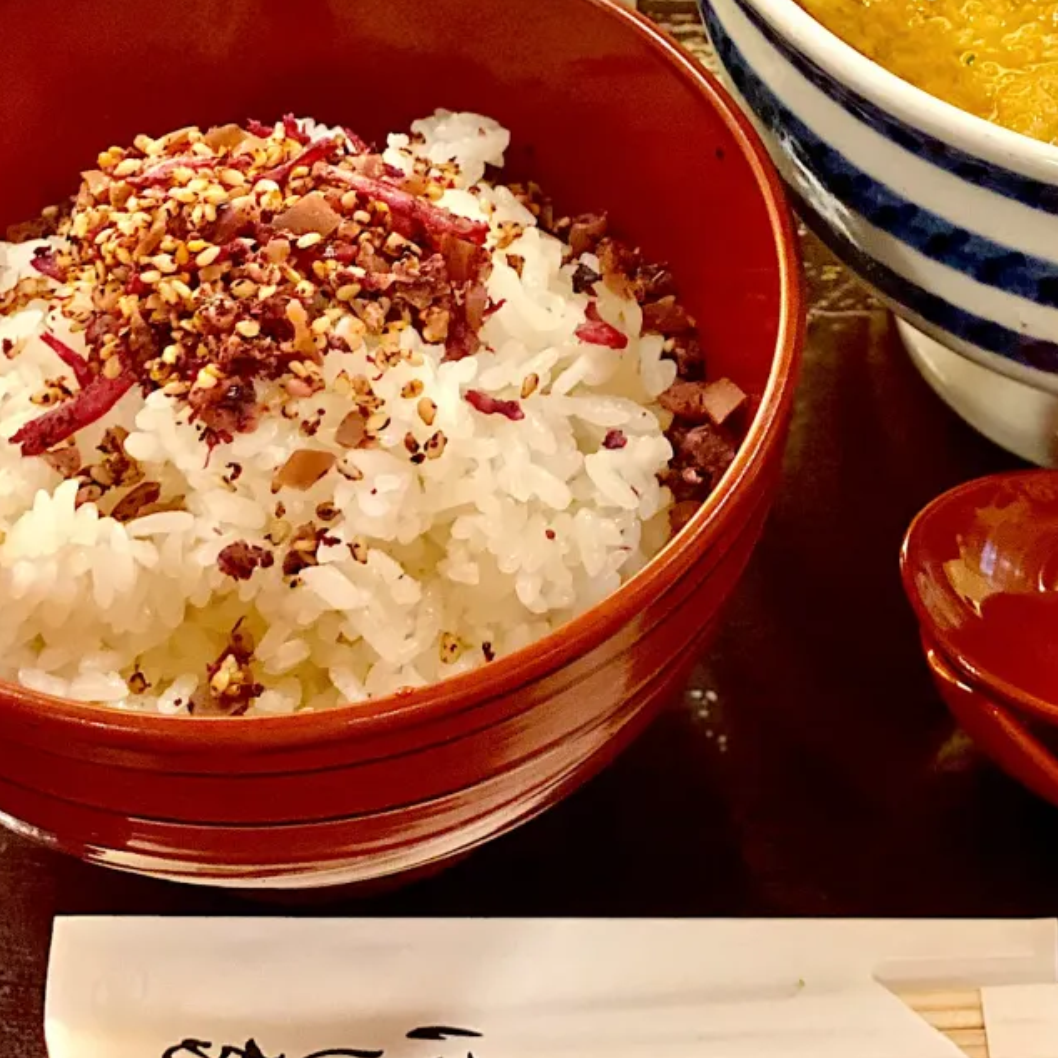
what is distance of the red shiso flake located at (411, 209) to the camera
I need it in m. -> 0.293
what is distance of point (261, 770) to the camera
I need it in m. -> 0.255
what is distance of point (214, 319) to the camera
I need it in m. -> 0.282
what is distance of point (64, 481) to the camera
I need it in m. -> 0.283
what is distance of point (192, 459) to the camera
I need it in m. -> 0.280
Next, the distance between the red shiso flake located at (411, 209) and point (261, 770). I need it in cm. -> 7.2
